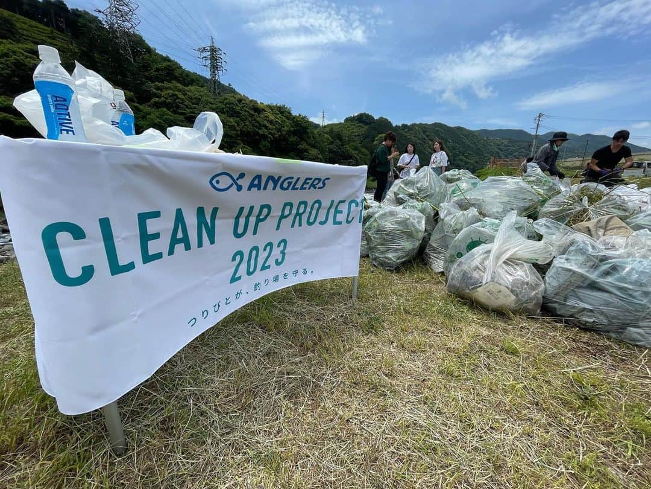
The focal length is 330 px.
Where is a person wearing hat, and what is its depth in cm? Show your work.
Pixel: (610, 161)
Opposite edges: (595, 181), (630, 133)
Size in pixels = √((630 − 595)² + (181 − 133)²) = 59 px
Real size ≈ 75.6 cm
Distance from the camera = focal length × real size / size in pixels = 330 × 75.6 / 59 = 422.8 cm
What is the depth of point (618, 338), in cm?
217.7
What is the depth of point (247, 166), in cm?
169.8
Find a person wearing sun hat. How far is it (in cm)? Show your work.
Pixel: (551, 154)
Opposite edges: (546, 171), (559, 131)
Size in pixels = √((559 − 546)² + (171 − 131)²) = 42 px
Real size ≈ 61.5 cm
Distance from the camera = focal length × real size / size in pixels = 330 × 61.5 / 42 = 483.2 cm
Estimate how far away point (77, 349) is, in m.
1.182
